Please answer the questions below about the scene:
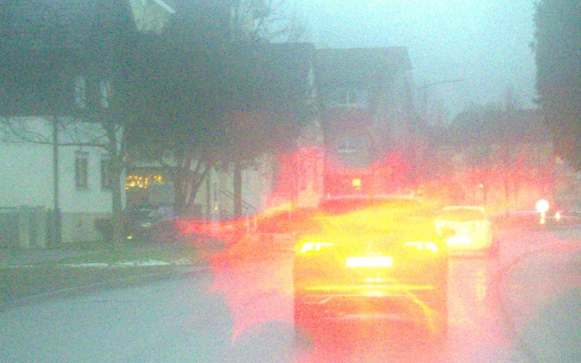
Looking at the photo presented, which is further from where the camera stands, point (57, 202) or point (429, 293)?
point (57, 202)

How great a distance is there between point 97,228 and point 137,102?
57.6 feet

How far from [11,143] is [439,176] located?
5034cm

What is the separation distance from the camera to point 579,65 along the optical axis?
136 ft

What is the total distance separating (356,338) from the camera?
908 inches

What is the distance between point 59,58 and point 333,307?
64.1ft

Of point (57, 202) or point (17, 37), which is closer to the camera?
point (17, 37)

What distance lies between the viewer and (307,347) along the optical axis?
2286 centimetres

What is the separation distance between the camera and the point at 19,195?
7225 centimetres

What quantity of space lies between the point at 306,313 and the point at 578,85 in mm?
19733

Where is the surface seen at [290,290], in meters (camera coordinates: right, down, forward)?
(0.00, 1.20, 23.13)

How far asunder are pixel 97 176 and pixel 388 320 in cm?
5271

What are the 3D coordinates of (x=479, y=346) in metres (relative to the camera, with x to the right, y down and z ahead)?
(2.07, 1.80, 22.64)

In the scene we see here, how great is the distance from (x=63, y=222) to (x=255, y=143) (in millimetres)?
7249

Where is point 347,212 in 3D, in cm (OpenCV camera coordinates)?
(64, 35, 2311)

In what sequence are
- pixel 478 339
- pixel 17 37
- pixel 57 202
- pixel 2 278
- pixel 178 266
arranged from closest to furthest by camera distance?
pixel 478 339
pixel 2 278
pixel 17 37
pixel 178 266
pixel 57 202

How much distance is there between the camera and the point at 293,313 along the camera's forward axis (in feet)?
75.7

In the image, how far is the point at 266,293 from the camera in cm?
2313

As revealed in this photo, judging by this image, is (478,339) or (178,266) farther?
(178,266)

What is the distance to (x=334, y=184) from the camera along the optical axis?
76.1 ft

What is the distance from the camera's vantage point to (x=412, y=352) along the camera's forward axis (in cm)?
2300

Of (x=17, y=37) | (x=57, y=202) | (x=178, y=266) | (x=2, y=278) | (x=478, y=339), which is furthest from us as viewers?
(x=57, y=202)

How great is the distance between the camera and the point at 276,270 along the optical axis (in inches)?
911
